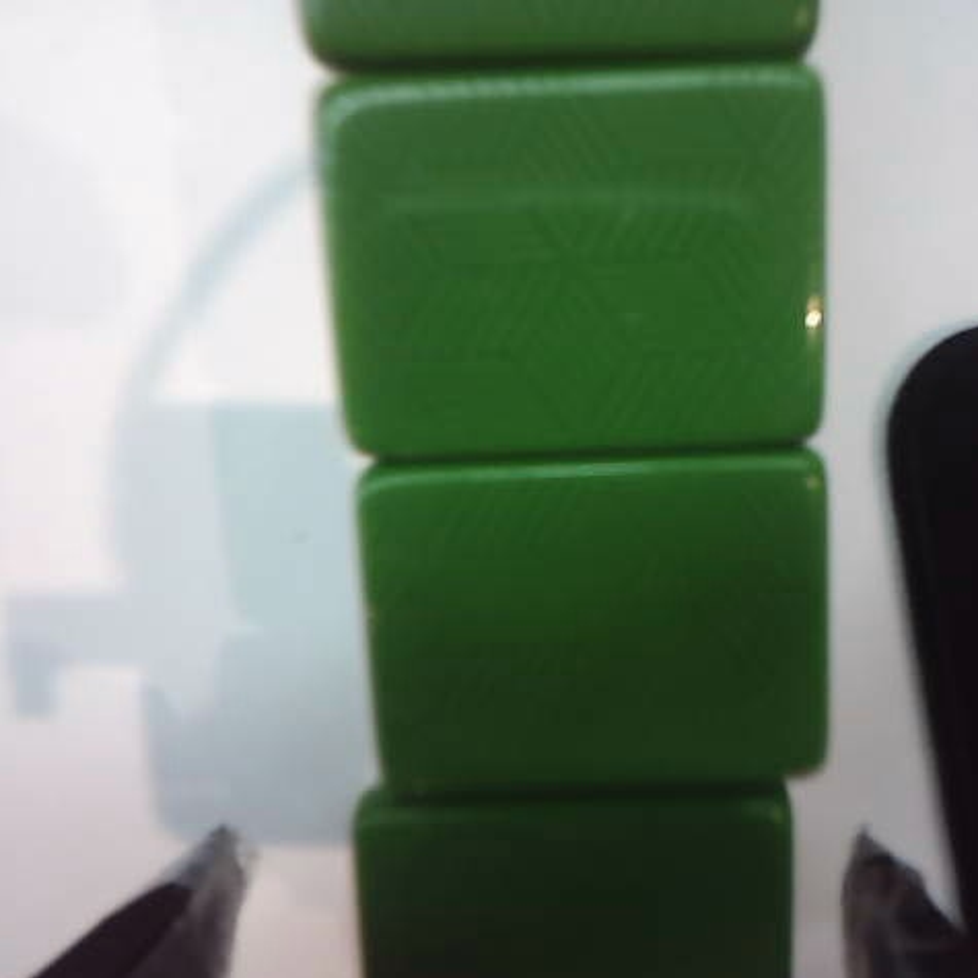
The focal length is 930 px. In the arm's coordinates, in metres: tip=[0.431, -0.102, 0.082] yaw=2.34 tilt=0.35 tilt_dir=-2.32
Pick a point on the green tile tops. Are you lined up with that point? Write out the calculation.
Green tile tops: at (579, 620)
Going straight down, the gripper lands at: (535, 871)
Error right in the picture ≈ 0.004 m
Error up in the picture ≈ 0.027 m
Picture right, in the arm's axes = (cos(yaw), sin(yaw)) = (cos(2.34), sin(2.34)) = (-0.696, 0.718)
Picture up, in the arm's axes = (-sin(yaw), cos(yaw)) = (-0.718, -0.696)
Move = error right · picture right + error up · picture up = 0.004 · (-0.696, 0.718) + 0.027 · (-0.718, -0.696) = (-0.022, -0.016) m
New position = tip + move = (0.431, -0.102) + (-0.022, -0.016) = (0.409, -0.118) m
Length of the move = √((-0.022)² + (-0.016)²) = 0.027 m
Lined up (within 0.02 m)? 0.027 ≥ 0.02, so no
